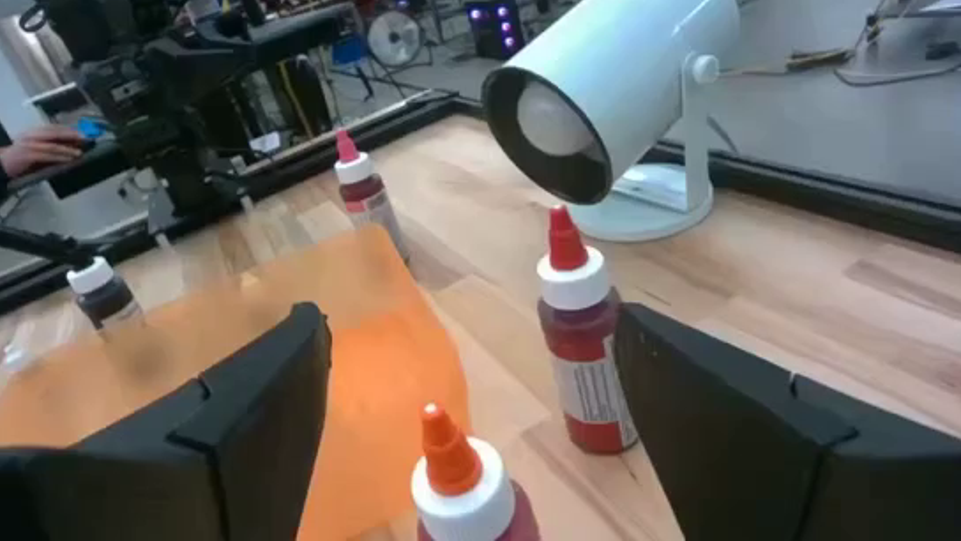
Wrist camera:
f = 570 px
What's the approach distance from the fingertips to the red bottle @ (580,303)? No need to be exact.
105 mm in the pointing direction.
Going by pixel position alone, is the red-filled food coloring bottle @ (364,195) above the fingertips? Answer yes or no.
Yes.
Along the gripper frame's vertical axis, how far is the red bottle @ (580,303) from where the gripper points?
It's 52 mm down.
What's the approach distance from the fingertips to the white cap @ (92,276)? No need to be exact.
270 mm in the pointing direction.
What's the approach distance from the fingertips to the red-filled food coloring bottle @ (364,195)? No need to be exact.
323 mm in the pointing direction.
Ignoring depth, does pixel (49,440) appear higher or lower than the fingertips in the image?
Pixel (49,440) is lower in the image.
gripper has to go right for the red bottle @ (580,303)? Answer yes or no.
yes
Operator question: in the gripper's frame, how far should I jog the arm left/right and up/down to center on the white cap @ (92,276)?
Move the gripper 243 mm left and 120 mm down.
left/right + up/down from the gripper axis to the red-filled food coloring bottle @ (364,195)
Go 53 mm left and 77 mm down.
